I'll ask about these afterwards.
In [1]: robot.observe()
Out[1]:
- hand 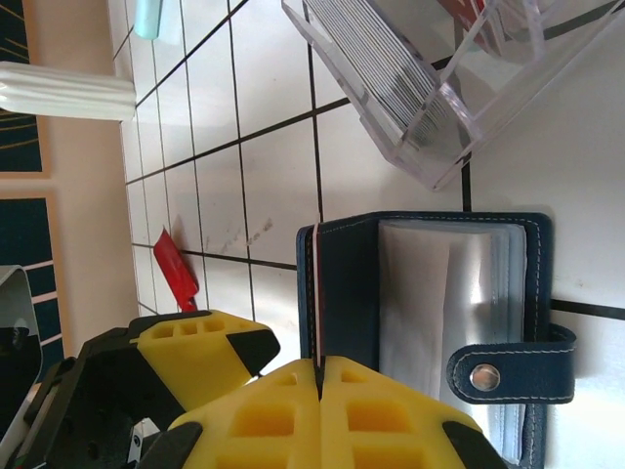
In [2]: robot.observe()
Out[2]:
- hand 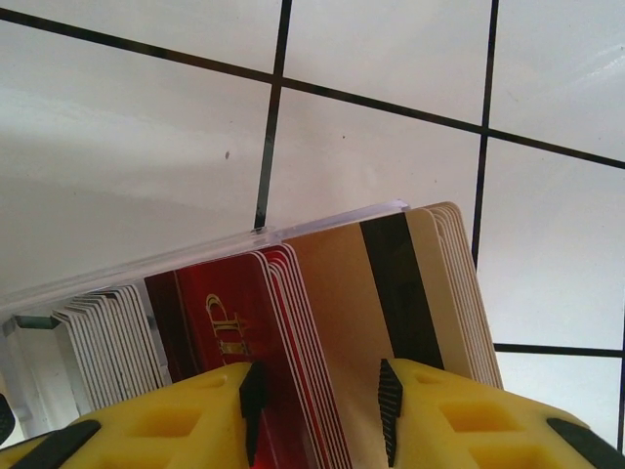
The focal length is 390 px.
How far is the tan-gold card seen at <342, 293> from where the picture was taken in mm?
around 92mm
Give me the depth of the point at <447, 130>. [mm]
around 174mm
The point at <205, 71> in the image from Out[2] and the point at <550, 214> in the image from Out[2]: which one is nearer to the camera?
the point at <205, 71> in the image from Out[2]
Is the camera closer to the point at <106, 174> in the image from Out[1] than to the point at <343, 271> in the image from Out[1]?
no
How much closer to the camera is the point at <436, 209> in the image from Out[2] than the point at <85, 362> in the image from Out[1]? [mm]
81mm
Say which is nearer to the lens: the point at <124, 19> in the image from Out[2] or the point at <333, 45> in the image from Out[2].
the point at <124, 19> in the image from Out[2]
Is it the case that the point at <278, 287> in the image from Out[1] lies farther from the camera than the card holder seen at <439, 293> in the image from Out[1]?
yes
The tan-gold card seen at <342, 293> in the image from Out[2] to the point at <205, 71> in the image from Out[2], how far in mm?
around 104mm
